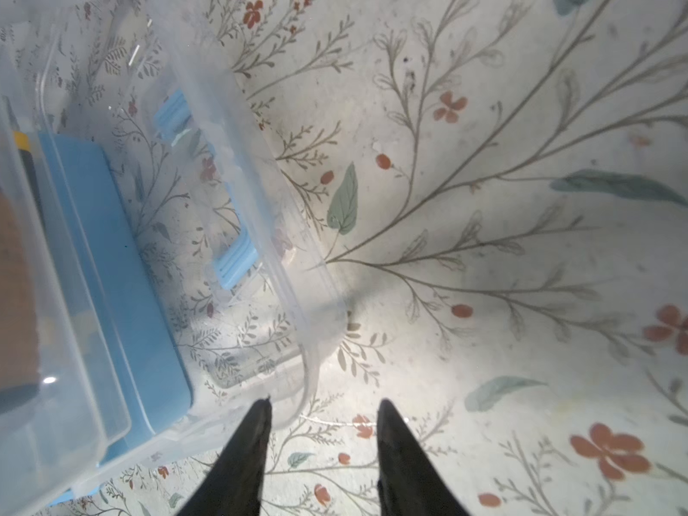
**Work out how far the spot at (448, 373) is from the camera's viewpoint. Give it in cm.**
It's 13.5 cm away.

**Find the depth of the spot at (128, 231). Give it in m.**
About 0.236 m from the camera.

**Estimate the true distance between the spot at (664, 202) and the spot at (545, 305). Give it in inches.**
Close to 1.8 in.

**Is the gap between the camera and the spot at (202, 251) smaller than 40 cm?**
Yes.

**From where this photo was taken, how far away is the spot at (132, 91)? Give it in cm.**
22.2 cm, roughly.

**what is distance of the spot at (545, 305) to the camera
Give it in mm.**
115 mm.

